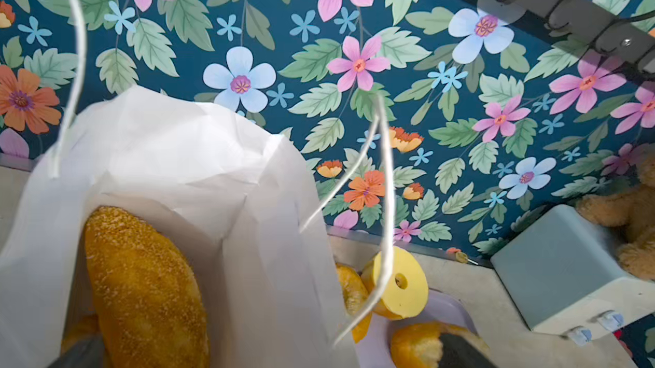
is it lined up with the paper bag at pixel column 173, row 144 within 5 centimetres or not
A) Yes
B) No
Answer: B)
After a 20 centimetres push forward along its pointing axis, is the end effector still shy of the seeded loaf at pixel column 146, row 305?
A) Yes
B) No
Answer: B)
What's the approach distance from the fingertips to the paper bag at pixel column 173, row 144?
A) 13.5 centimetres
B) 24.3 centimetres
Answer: A)
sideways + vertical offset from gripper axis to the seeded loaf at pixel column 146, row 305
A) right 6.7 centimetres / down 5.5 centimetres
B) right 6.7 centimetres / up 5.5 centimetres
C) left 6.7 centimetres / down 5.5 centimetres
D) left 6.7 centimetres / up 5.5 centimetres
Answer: C)
